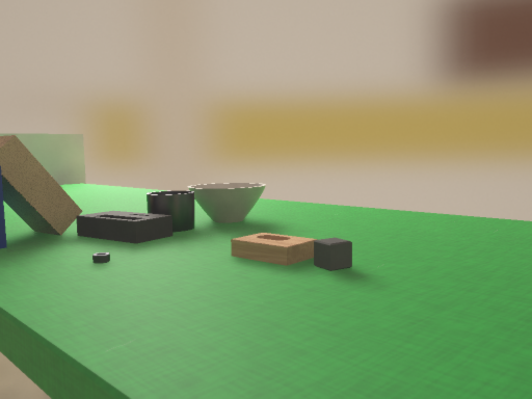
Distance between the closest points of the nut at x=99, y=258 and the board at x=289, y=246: 104 mm
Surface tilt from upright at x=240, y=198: 33°
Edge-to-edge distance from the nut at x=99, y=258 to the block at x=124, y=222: 74 mm
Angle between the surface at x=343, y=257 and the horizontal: 90°
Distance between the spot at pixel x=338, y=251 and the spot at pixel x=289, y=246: 42 mm
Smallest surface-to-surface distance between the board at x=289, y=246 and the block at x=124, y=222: 122 mm
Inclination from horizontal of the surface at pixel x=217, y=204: 55°
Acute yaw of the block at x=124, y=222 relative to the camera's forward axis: 55°
